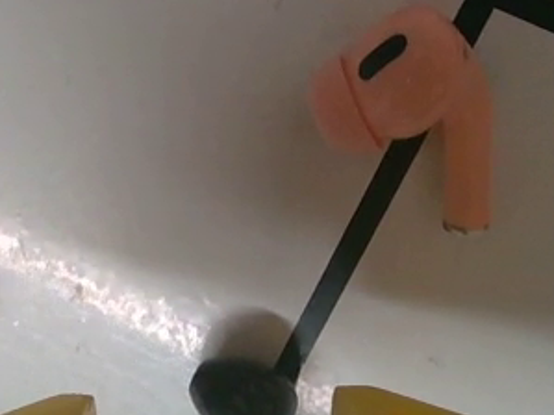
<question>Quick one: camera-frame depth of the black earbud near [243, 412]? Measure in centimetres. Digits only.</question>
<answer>11.2</answer>
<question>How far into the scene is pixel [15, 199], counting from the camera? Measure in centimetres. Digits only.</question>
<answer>11.3</answer>
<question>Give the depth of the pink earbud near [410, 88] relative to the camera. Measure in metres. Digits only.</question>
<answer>0.090</answer>
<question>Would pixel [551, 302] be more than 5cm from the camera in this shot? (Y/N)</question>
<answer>Y.</answer>
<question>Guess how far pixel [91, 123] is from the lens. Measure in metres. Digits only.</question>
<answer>0.108</answer>
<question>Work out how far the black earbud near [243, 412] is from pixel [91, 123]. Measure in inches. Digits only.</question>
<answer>1.9</answer>
